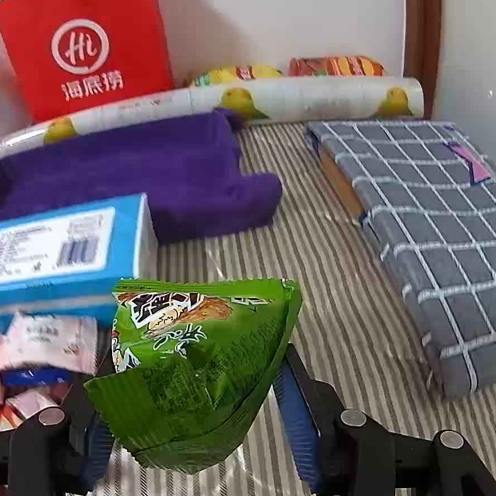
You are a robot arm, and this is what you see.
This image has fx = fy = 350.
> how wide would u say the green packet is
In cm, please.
~4.9 centimetres
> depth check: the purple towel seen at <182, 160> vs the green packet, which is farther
the purple towel
